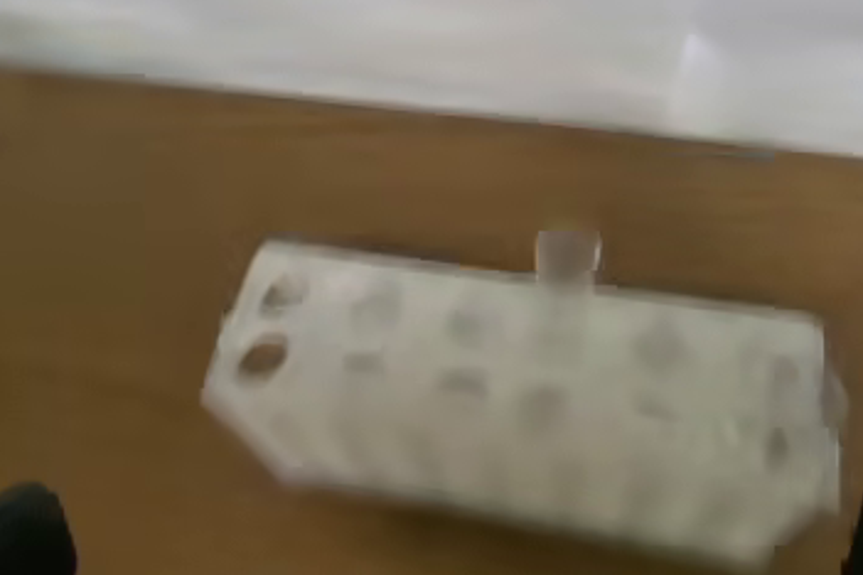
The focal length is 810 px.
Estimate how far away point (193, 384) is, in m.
0.344
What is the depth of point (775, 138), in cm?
37.3
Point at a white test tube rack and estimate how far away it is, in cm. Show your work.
Position in the image: (520, 404)
Edge pixels: (224, 317), (839, 437)
Apparent span = √((839 − 224)² + (437 − 317)²) = 627 px
True span ≈ 18.6 cm
Distance from the camera = focal length × true span ÷ apparent span = 810 × 18.6 ÷ 627 = 24.0 cm
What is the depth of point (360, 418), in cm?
25.6
